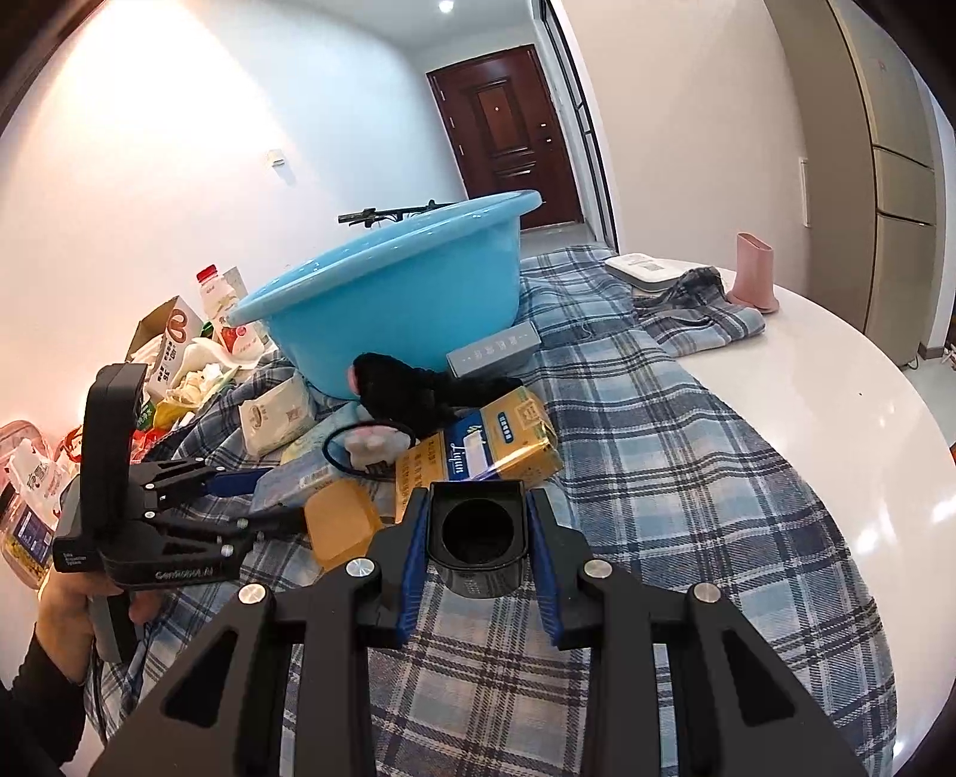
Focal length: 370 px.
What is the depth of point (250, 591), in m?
0.061
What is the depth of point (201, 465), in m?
0.219
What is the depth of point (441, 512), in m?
0.113
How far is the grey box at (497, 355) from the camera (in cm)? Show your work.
Physical size ≈ 6.4 cm
Edge pixels: (454, 374), (539, 338)
Size in pixels = √((539 − 454)² + (374 − 338)²) = 92 px
Distance = focal length × physical size ÷ size in pixels = 370 × 6.4 ÷ 92 = 25.7 cm
